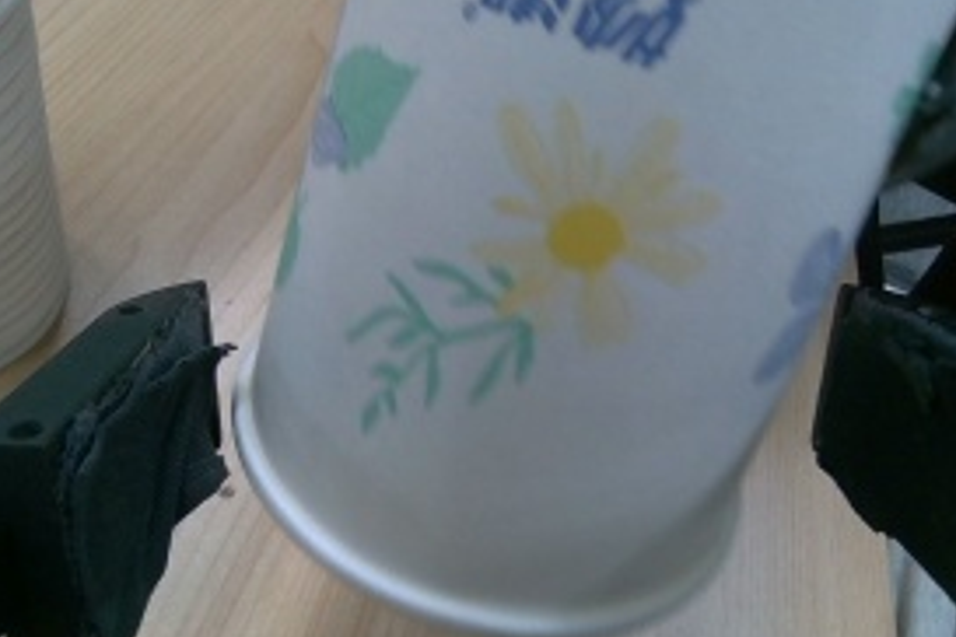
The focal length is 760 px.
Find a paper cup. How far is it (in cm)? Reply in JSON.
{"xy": [628, 71], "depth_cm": 6.4}
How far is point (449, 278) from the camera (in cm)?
7.4
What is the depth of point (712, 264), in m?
0.071
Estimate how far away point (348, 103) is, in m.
0.075
